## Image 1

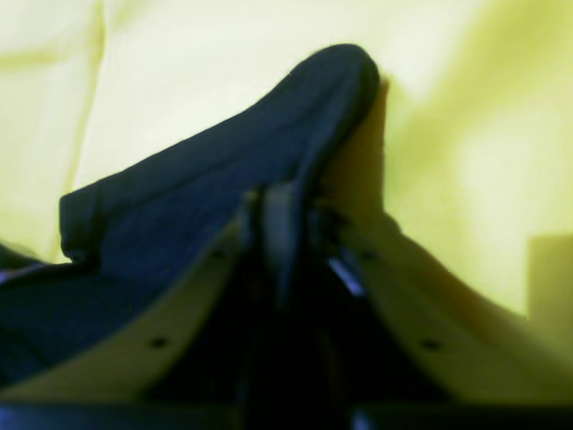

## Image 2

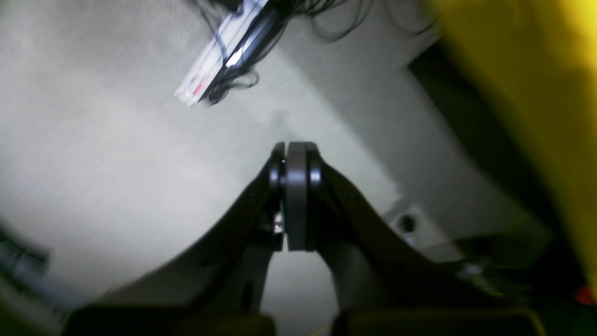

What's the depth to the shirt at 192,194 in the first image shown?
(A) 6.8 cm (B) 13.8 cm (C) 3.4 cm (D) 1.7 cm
B
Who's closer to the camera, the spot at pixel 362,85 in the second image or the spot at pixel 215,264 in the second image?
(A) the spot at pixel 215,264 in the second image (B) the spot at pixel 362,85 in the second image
A
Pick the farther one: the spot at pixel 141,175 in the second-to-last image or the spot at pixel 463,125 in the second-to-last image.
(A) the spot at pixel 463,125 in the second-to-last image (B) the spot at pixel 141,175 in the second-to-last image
B
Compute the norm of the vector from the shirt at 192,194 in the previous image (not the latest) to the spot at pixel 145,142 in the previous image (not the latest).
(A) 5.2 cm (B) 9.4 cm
A
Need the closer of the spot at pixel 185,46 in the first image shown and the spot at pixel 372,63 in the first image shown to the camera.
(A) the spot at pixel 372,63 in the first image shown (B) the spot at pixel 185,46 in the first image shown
A
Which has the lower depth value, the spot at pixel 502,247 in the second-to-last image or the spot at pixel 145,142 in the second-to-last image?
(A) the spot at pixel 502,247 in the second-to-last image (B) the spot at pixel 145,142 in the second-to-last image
A
